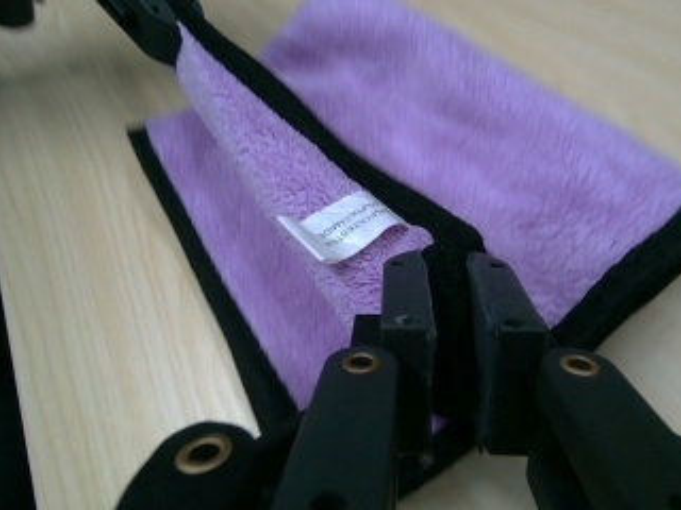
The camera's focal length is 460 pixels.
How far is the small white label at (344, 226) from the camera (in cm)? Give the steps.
Actual size ≈ 2.3 cm
Edge pixels: (301, 241), (390, 212)
Size in the image = sqrt((390 - 301)^2 + (241 - 212)^2) = 94 px
Distance = focal length * actual size / size in the image = 460 * 2.3 / 94 = 11.3 cm
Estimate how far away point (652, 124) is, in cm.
18.3
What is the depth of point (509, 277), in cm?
8.8
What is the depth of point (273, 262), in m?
0.16
